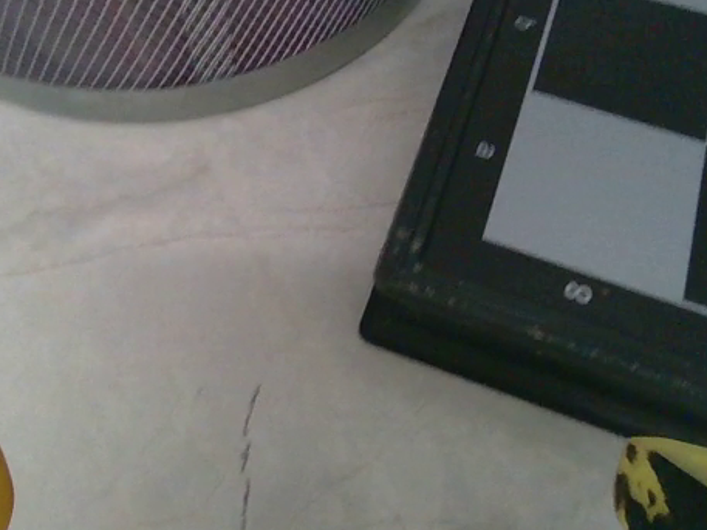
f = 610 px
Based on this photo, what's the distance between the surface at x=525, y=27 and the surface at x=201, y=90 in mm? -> ~87 mm.
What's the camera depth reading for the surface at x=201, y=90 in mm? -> ~168 mm.
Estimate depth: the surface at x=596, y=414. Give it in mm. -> ~151 mm.
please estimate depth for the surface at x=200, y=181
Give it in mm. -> ~173 mm.
